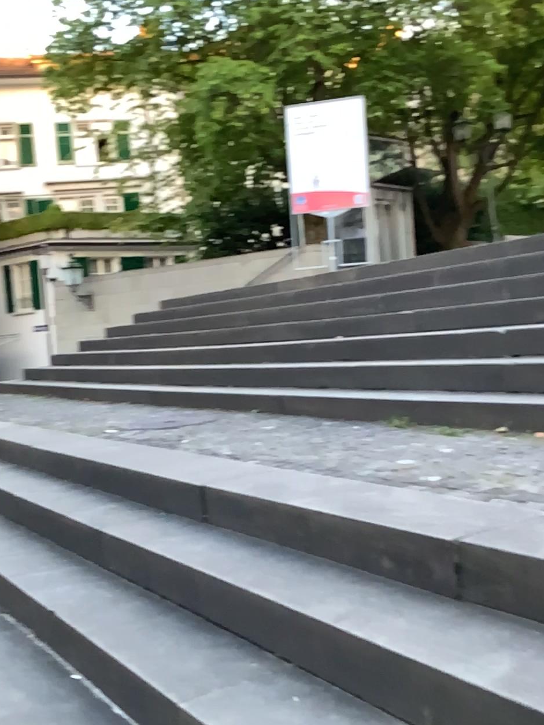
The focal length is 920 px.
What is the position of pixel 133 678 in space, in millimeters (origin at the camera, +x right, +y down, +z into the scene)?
(-357, 816, 2366)

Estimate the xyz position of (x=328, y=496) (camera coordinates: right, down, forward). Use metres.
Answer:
(0.18, 0.42, 2.85)

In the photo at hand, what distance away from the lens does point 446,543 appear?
2.20 meters

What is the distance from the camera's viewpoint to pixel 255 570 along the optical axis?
2687mm

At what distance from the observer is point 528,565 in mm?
2008

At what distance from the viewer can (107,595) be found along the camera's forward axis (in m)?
3.03

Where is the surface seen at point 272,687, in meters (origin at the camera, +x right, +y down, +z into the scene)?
(0.00, 0.75, 2.14)

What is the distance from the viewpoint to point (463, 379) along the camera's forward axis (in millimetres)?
4775

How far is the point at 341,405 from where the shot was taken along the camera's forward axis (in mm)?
4969

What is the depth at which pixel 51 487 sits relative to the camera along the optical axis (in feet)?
14.5

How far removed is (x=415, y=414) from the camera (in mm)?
4560

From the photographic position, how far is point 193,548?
3.05 metres

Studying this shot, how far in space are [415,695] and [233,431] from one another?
9.46 feet
